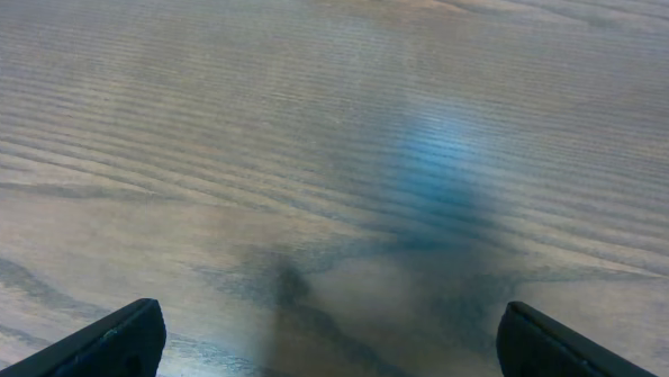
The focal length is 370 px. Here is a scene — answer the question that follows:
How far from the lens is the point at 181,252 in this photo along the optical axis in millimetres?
189

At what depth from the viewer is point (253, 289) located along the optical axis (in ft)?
0.595

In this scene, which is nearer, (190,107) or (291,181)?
(291,181)

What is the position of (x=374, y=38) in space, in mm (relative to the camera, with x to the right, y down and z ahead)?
(28, -105, 256)

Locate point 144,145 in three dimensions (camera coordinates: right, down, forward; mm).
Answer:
(-115, -26, 217)

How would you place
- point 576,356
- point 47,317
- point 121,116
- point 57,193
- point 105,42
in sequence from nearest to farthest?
1. point 576,356
2. point 47,317
3. point 57,193
4. point 121,116
5. point 105,42

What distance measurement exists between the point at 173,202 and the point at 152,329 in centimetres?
12.2

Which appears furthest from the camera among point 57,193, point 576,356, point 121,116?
point 121,116

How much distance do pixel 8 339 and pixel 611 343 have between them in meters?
0.286

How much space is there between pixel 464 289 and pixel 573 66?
17.5 cm

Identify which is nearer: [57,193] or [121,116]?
[57,193]

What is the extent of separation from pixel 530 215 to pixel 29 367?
0.211 metres

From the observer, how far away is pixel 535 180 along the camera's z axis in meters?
0.209

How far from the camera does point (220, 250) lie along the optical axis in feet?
0.623

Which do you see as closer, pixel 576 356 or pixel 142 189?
pixel 576 356

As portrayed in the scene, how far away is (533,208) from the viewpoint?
201mm

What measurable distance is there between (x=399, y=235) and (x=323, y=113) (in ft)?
0.294

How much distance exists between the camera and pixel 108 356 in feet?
0.241

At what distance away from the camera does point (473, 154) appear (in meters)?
0.216

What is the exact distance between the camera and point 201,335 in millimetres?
172

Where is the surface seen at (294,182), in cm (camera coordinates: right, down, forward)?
(-2.3, -0.3, 20.7)

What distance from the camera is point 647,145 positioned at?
219 millimetres

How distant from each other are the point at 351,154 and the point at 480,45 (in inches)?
4.99
